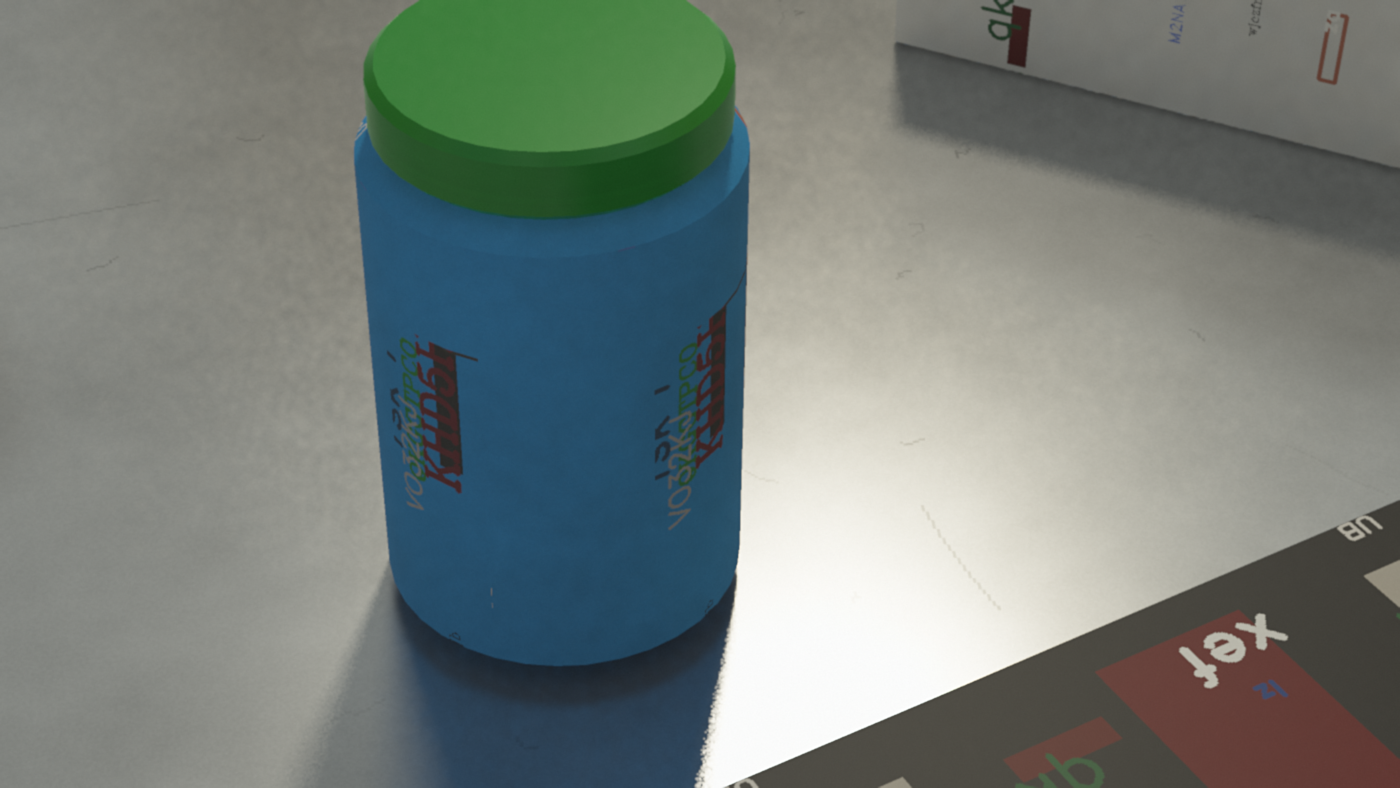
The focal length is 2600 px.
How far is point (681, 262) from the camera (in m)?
0.494
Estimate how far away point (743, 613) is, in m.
0.569
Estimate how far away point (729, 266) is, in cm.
51.0
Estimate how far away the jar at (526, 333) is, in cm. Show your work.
Physical span ≈ 7.6 cm
Endpoints: (369, 333), (745, 333)
Apparent span = 745 - 369 = 376 px
Distance from the camera = focal length × physical span / apparent span = 2600 × 7.6 / 376 = 52.6 cm
